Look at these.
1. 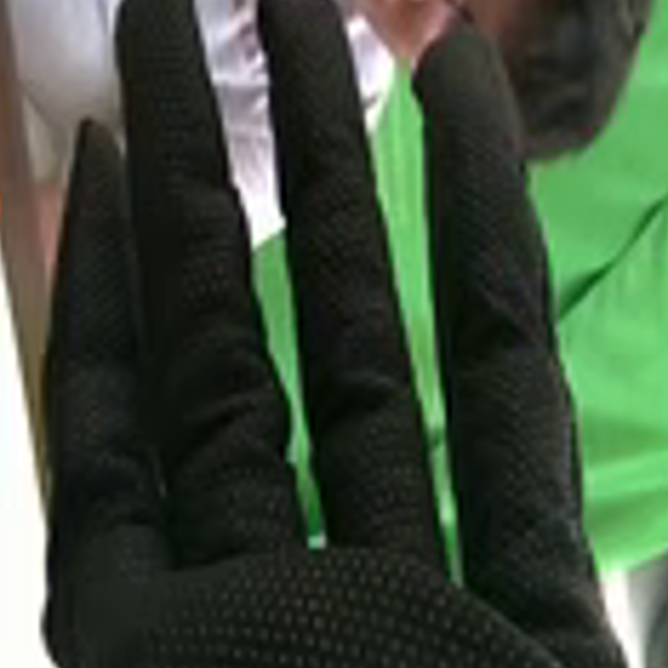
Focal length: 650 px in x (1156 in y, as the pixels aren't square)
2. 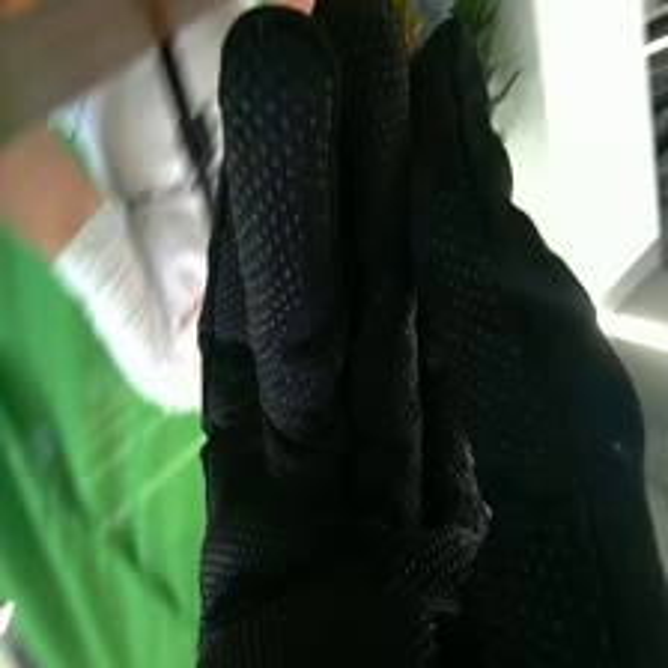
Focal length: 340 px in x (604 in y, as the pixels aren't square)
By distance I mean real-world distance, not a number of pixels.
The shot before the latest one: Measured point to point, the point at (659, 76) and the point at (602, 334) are 0.37m apart.
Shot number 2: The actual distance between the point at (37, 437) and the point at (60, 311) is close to 0.27m.
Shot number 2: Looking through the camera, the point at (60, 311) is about 1.10m away.
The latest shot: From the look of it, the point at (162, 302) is 0.65m from the camera.
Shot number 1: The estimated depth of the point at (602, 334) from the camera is 1.59m.
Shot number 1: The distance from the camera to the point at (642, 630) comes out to 3.69m.
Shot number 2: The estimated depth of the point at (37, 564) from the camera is 1.20m.
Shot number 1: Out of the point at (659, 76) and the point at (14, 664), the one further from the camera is the point at (659, 76).
